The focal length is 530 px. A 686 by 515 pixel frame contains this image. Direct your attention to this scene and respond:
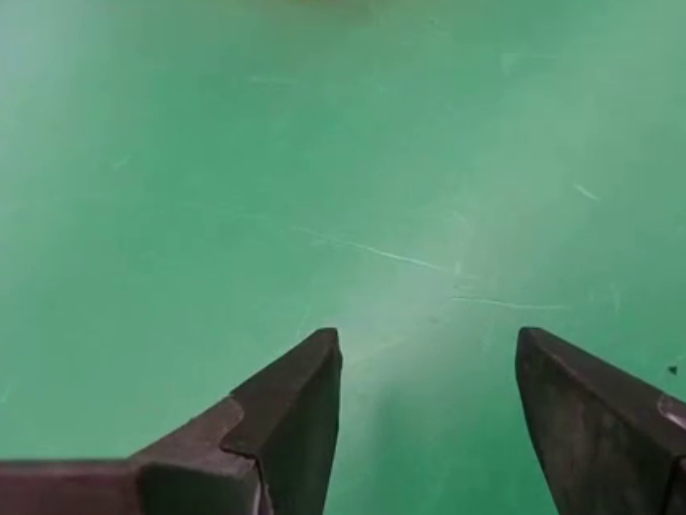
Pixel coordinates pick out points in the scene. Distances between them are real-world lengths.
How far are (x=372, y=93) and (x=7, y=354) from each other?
0.149 meters

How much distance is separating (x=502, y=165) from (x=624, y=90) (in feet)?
0.157

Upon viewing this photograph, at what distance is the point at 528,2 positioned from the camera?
0.183 meters

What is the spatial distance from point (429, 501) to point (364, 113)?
0.406 ft

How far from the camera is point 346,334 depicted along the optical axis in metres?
0.159

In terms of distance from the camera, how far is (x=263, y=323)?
16.6cm

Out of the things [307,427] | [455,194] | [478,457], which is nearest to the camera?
[307,427]

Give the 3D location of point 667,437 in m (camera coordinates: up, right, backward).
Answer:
(-0.021, 0.039, -0.060)

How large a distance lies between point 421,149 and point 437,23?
0.166 ft

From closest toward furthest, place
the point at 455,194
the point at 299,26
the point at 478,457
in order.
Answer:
1. the point at 478,457
2. the point at 455,194
3. the point at 299,26

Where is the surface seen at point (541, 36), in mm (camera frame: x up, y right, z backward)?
(76, 69, -178)

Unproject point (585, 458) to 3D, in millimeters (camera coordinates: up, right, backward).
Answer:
(-30, 36, -75)

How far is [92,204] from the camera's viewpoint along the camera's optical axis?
191 mm

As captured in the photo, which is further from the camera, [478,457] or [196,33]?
[196,33]

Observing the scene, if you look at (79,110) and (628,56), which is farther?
(79,110)

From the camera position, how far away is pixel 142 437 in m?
0.161

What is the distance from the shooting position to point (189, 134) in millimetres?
192

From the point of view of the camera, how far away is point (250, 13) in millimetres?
204

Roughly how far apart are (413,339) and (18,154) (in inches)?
6.36

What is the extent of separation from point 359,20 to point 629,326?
0.140m

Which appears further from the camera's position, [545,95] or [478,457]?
[545,95]

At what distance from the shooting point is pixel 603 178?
6.26 inches

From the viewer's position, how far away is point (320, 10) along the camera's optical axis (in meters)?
0.199
